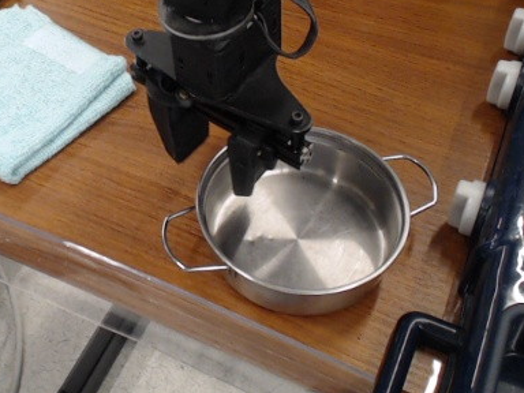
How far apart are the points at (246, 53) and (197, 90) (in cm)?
2.9
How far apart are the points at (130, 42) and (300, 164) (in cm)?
9.8
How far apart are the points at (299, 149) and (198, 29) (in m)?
0.07
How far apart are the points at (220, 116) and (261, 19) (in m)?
0.05
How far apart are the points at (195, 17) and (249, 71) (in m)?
0.05
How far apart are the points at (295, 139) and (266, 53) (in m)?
0.04
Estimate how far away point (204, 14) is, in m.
0.33
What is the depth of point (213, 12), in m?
0.32
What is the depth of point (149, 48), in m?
0.39
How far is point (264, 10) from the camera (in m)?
0.35
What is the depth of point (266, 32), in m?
0.36
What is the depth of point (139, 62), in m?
0.40
